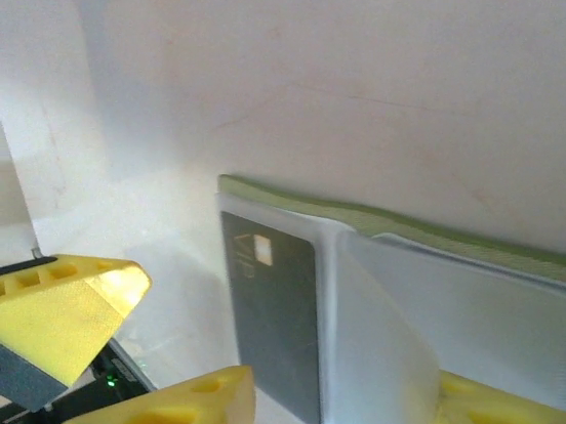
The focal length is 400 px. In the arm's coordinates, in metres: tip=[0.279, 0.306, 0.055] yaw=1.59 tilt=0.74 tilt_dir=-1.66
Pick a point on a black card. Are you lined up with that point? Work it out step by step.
Black card: pixel (272, 271)
Going straight down, the gripper lands at: (420, 316)
Gap right in the image ≈ -0.058 m
Gap up in the image ≈ -0.003 m
Image right, in the arm's axes = (cos(yaw), sin(yaw)) = (cos(1.59), sin(1.59)) = (-0.019, 1.000)
Image up, in the arm's axes = (-sin(yaw), cos(yaw)) = (-1.000, -0.019)
Move = gap right × image right + gap up × image up = -0.058 × (-0.019, 1.000) + (-0.003) × (-1.000, -0.019) = (0.004, -0.058) m
Goal = tip + move = (0.279, 0.306) + (0.004, -0.058) = (0.283, 0.248) m
Distance to move = √(0.004² + (-0.058)²) = 0.058 m
Lined up (within 0.02 m)? 0.058 ≥ 0.02, so no
